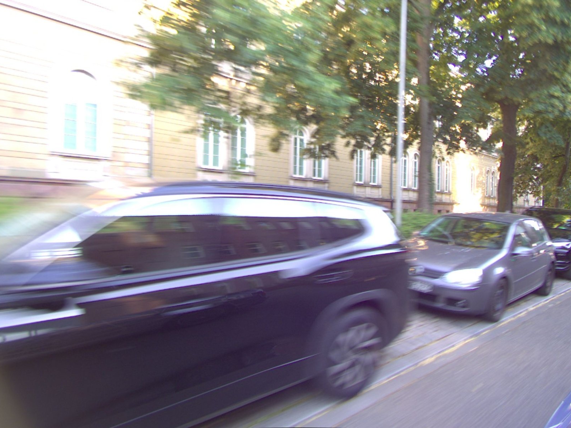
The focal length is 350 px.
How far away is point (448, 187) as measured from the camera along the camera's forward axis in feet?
120

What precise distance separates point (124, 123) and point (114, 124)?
44 cm

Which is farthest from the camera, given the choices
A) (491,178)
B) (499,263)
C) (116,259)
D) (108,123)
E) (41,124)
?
(491,178)

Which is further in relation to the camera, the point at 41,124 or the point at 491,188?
the point at 491,188

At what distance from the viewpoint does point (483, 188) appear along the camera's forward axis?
41.6 meters

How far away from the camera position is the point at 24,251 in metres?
1.70

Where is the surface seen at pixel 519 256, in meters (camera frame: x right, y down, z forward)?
(3.49, 0.62, 5.13)

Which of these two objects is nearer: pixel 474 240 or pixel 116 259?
pixel 116 259

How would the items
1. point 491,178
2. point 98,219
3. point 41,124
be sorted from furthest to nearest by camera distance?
point 491,178, point 41,124, point 98,219

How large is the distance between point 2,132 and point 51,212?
1469 cm

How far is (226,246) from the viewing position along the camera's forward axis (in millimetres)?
3586

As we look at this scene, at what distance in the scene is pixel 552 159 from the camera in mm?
24793

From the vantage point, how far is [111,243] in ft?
10.5

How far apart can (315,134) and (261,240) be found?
30.1 feet

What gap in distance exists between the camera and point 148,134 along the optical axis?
54.0 ft

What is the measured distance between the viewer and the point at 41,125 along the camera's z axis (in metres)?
14.1

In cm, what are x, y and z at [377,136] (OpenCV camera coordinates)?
(412, -335, 1563)

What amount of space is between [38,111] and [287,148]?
12735mm

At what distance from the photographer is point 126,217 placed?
1986mm

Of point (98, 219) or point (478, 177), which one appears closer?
point (98, 219)

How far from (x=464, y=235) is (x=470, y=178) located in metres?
37.3

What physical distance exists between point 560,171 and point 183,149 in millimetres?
24861

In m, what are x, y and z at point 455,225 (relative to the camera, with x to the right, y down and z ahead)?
(3.33, 0.22, 6.78)
